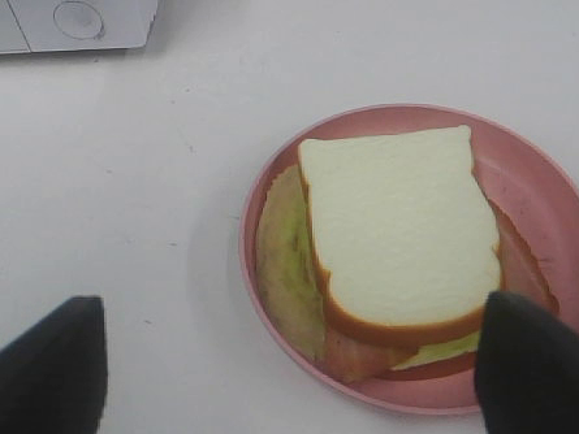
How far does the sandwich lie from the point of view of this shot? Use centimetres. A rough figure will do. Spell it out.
Thirty-five centimetres.
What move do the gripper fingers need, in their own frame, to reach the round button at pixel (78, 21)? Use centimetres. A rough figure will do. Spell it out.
Left by fifteen centimetres / up by zero centimetres / forward by forty-one centimetres.
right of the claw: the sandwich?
Yes.
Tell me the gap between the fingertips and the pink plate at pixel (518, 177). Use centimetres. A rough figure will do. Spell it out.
Thirty-four centimetres.
